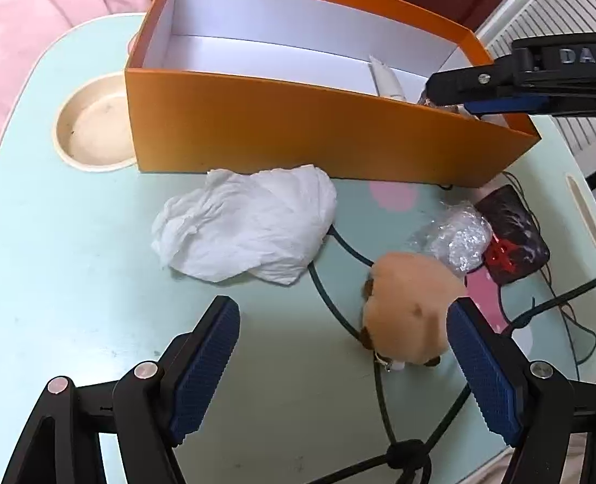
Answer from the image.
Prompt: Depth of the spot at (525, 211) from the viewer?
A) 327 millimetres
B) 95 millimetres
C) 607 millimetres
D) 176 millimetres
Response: D

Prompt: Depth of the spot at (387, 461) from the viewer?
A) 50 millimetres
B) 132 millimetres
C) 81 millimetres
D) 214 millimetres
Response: B

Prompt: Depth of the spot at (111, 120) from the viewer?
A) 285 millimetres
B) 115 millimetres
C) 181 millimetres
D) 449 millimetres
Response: C

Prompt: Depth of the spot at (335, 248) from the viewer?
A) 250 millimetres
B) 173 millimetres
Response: B

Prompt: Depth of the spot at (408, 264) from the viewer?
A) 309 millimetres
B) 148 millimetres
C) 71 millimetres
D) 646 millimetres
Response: B

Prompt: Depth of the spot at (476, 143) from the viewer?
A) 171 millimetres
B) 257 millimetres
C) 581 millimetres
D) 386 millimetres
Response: A

